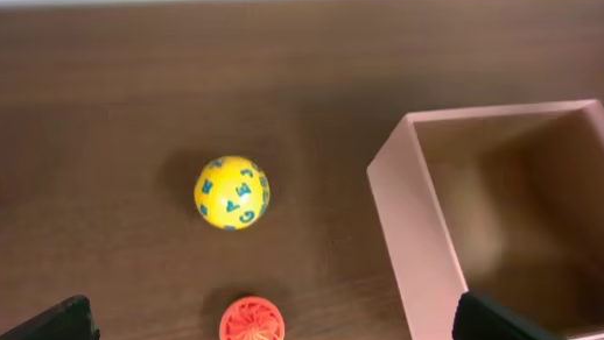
Input: Camera distance of the orange disc @ (252, 328) in centimeters? Reply in plain English.
Output: Seen from the camera, the orange disc @ (252, 328) lies at a depth of 29.2 cm.
Input: Estimate the true distance between the spot at (500, 77) and the orange disc @ (252, 328). (Unit: centimeters) Reply in plain English.
Output: The distance of the spot at (500, 77) from the orange disc @ (252, 328) is about 43.3 cm.
Input: Tell me the distance between the camera and the spot at (79, 266). (Unit: centimeters) Reply in plain English.
Output: From the lens, the spot at (79, 266) is about 32.0 cm away.
Input: Of the spot at (500, 77) and the spot at (316, 140), which one is farther from the camera? Reply in plain English.
Output: Between the spot at (316, 140) and the spot at (500, 77), the greater distance from the camera belongs to the spot at (500, 77).
